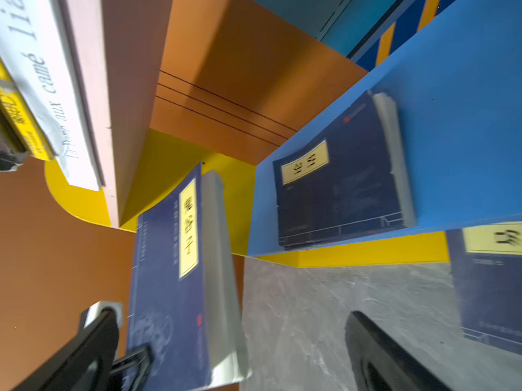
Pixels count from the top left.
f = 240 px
Question: Which way — left or right — should the gripper slide to avoid the book at (341, 182)?
Answer: Left

Question: which direction should the gripper slide sideways so it gets farther from the yellow label at (297, 168)?
Answer: Left

